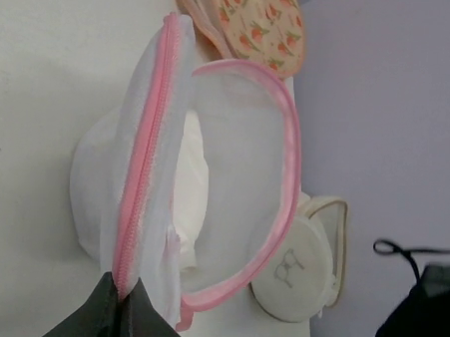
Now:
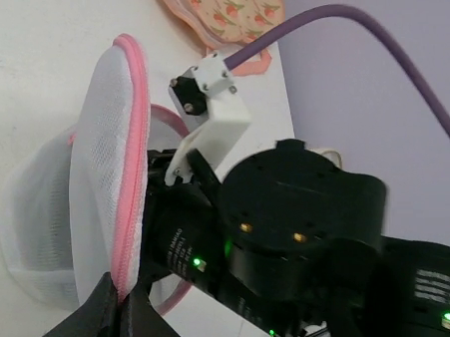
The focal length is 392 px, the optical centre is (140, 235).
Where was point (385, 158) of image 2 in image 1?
[394, 214]
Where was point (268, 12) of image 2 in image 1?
[290, 41]
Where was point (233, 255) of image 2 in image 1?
moved
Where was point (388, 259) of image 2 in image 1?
moved
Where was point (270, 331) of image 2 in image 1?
moved
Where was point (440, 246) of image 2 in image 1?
moved
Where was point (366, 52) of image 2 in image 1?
[386, 100]
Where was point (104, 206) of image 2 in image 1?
moved
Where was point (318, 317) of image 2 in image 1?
moved
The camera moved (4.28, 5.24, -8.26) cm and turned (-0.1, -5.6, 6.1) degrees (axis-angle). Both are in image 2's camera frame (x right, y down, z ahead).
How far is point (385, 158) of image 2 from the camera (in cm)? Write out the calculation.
Match in image 1: (394, 214)
Lens distortion: small
Without the rotation = (394, 214) rotated by (0.1, 5.6, -6.1) degrees = (448, 181)
Parallax in x = 448 - 385 = 63 px
Pixels from centre = 448 - 140 = 308 px
Depth = (focal length * move right - pixels from centre * move ahead) / parallax = (392 * 4.28 - 308 * (-8.26)) / 63 = (1677.76 - (-2544.08)) / 63 = 4221.84 / 63 = 67.0 cm
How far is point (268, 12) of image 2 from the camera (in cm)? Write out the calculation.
Match in image 1: (290, 41)
Lens distortion: small
Without the rotation = (290, 41) rotated by (0.1, 5.6, -6.1) degrees = (313, 15)
Parallax in x = 313 - 268 = 45 px
Pixels from centre = 313 - 140 = 173 px
Depth = (focal length * move right - pixels from centre * move ahead) / parallax = (392 * 4.28 - 173 * (-8.26)) / 45 = (1677.76 - (-1428.98)) / 45 = 3106.74 / 45 = 69.0 cm
